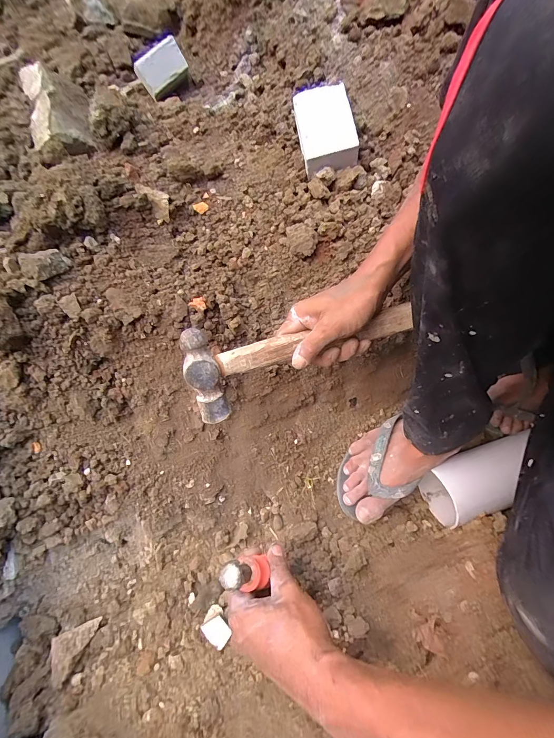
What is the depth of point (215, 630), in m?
0.402
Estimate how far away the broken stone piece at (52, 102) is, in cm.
49.6
